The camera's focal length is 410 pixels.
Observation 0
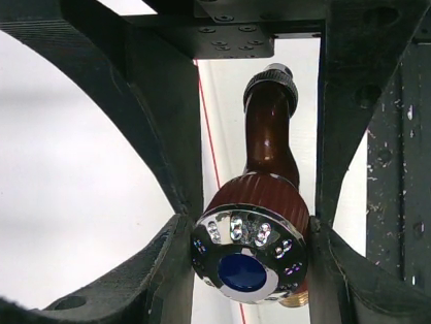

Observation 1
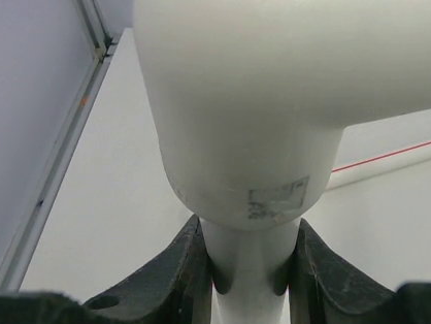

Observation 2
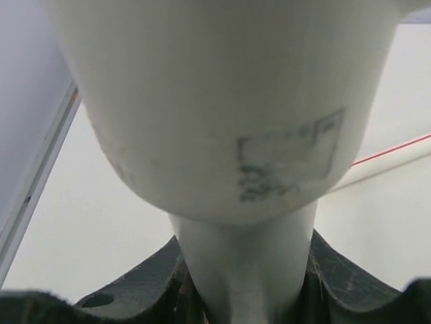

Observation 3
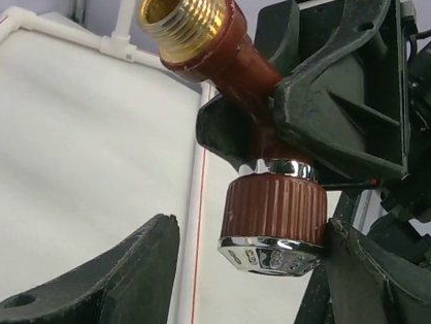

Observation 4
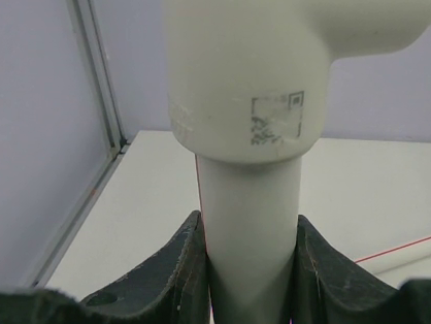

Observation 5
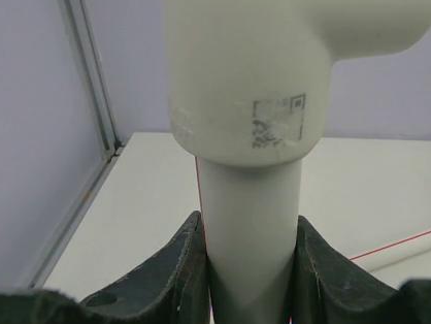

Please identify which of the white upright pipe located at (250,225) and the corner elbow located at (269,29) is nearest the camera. the corner elbow
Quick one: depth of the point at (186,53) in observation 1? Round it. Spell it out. six centimetres
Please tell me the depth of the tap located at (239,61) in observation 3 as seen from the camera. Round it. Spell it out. twelve centimetres
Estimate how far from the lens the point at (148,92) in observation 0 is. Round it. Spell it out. fourteen centimetres
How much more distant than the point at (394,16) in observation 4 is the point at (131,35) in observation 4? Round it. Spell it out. fifty-nine centimetres
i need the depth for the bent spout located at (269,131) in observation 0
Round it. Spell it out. sixteen centimetres
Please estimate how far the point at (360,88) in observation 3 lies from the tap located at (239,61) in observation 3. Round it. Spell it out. eight centimetres
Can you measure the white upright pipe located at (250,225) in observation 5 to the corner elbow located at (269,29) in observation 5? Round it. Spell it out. five centimetres
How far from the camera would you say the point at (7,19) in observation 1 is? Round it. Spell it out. fifty-one centimetres
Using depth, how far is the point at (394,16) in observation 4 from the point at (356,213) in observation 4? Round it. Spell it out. fifty-one centimetres
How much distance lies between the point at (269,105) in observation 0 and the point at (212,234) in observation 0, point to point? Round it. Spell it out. seven centimetres
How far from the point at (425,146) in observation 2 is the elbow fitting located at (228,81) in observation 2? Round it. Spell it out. forty-seven centimetres
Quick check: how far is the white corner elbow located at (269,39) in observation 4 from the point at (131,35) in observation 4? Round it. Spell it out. sixty-four centimetres
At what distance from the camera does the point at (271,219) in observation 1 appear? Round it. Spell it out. nine centimetres
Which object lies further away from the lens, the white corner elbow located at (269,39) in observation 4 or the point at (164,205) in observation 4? the point at (164,205) in observation 4
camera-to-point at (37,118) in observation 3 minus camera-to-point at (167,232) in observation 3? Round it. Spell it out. fifty centimetres
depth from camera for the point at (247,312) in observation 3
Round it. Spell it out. forty-nine centimetres
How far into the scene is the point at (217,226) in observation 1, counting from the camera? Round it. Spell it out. ten centimetres
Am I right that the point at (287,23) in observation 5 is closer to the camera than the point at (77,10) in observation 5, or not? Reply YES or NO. YES
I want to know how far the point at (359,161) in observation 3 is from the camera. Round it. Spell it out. fifteen centimetres
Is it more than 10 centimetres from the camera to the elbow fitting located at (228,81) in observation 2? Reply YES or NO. NO
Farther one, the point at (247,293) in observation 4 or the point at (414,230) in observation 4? the point at (414,230) in observation 4
